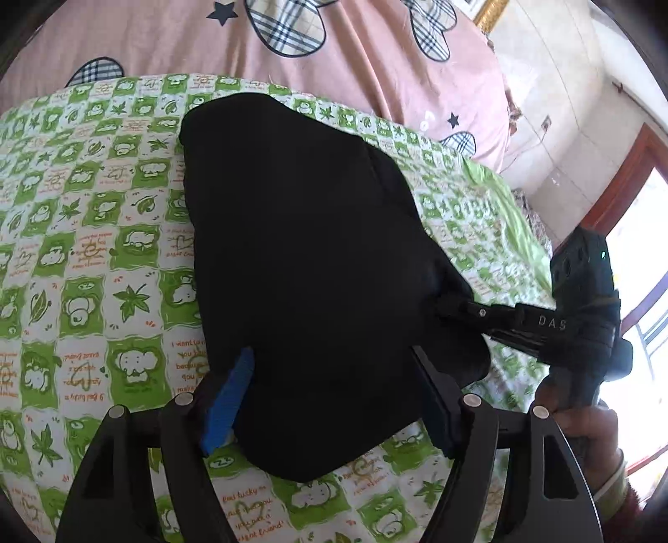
- dist the surface at 461,295 to the surface at 211,259, in mm? Format: JSON
- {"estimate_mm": 188}
- which is deeper the surface at 278,266 or the surface at 491,272
Format: JSON
- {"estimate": "surface at 491,272"}
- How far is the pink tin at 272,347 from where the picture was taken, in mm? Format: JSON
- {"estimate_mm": null}
- What distance is the black garment at 309,259 from the camera at, in mm? Format: JSON
- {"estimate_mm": 155}
